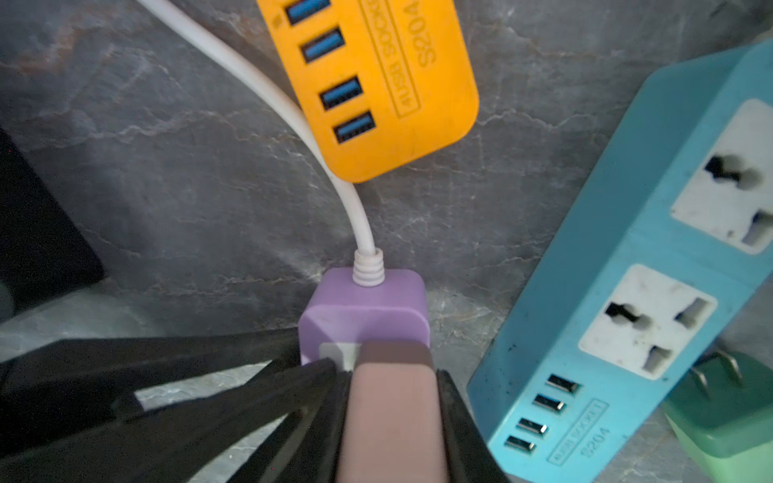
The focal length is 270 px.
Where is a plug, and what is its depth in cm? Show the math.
Location: (352, 314)
Edges: (300, 318), (428, 318)
Apparent size = 428 - 300 = 128 px
Real size ~ 4.7 cm
Depth = focal length * real size / apparent size = 270 * 4.7 / 128 = 9.9 cm
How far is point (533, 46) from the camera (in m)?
0.099
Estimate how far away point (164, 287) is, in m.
0.133
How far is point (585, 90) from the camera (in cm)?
10.2
